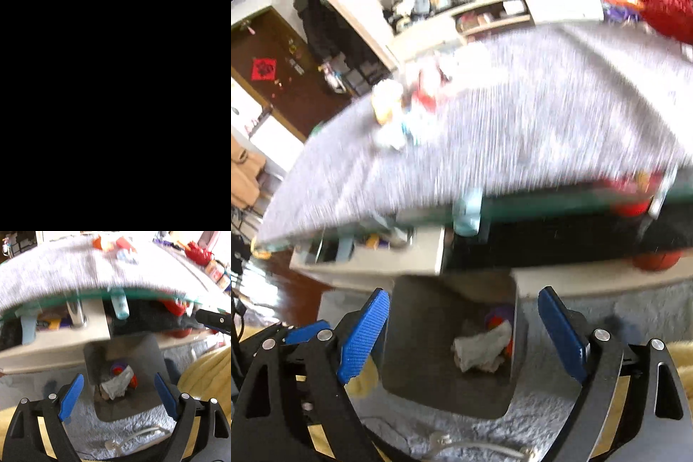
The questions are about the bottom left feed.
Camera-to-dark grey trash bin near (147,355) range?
Approximately 26.7 centimetres
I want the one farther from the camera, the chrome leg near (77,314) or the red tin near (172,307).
The red tin
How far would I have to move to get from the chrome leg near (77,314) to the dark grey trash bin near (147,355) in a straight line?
Approximately 19.8 centimetres
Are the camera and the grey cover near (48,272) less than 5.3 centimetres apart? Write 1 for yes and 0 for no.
0
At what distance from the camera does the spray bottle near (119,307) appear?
Approximately 28.9 centimetres
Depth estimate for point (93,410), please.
Approximately 38.9 centimetres
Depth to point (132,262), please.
Approximately 16.4 centimetres
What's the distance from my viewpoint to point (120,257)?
Approximately 16.7 centimetres
